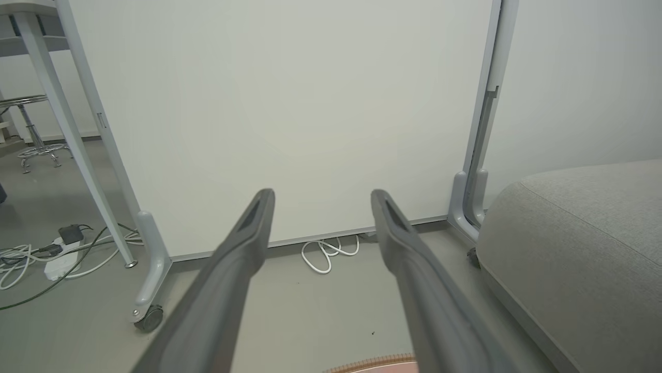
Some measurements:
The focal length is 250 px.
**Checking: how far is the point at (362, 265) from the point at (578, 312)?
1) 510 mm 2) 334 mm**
1) 510 mm

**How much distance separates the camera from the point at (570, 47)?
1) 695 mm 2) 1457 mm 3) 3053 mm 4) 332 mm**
1) 695 mm

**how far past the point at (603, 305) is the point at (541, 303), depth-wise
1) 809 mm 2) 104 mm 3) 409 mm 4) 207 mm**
2) 104 mm

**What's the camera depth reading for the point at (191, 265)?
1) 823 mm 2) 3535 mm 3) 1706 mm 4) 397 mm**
1) 823 mm

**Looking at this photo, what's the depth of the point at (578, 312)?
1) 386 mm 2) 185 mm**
1) 386 mm

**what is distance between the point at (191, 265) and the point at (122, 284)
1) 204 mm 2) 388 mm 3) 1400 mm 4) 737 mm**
1) 204 mm

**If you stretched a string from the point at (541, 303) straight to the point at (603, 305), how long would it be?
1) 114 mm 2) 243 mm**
1) 114 mm

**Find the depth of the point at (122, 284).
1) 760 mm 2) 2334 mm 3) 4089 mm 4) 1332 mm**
1) 760 mm

